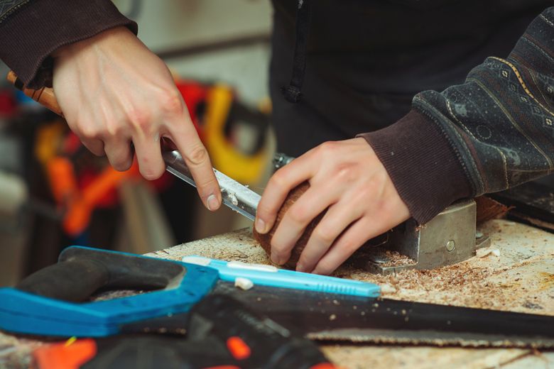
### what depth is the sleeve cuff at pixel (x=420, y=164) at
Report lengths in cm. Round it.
88 cm

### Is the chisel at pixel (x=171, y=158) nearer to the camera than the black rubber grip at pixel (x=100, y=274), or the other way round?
the black rubber grip

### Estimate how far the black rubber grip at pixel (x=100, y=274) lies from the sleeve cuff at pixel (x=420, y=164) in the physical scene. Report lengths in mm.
293 mm

